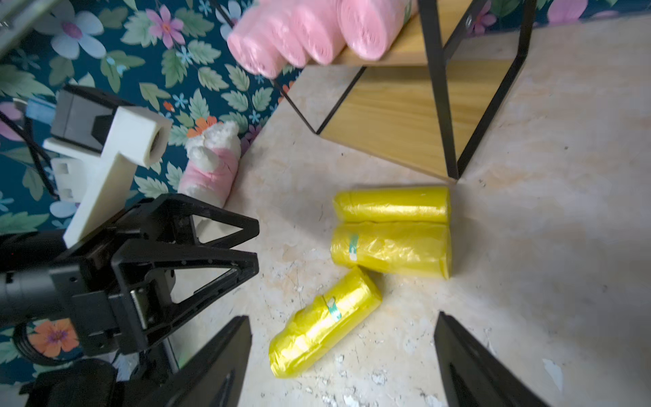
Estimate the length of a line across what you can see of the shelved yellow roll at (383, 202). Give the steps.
Real size: about 13.9 cm
Edges: (333, 202), (450, 204)
Size in pixels = sqrt((450 - 333)^2 + (204 - 202)^2) = 117 px
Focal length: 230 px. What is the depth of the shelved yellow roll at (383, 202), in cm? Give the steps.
Distance from the camera = focal length * real size / size in pixels = 230 * 13.9 / 117 = 27.3 cm
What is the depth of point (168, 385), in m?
0.060
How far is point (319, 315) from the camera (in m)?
0.245
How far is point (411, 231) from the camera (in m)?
0.241
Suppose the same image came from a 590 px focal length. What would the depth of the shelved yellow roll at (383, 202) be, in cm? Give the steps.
Distance from the camera = focal length * real size / size in pixels = 590 * 13.9 / 117 = 70.1 cm
